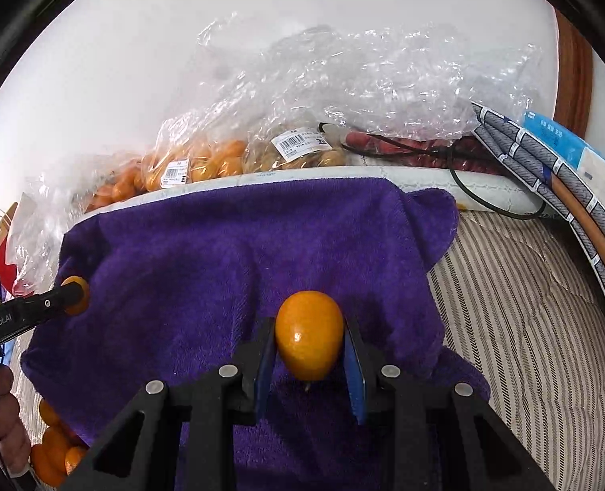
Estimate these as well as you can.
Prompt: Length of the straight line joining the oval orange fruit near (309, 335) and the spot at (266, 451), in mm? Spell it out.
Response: Sixty-six millimetres

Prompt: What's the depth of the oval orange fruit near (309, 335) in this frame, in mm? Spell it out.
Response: Ninety-five millimetres

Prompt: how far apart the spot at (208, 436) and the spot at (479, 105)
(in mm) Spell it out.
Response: Two hundred ninety millimetres

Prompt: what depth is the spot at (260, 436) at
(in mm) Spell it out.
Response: Ninety-two millimetres

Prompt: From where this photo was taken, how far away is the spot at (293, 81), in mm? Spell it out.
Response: Two hundred forty-seven millimetres

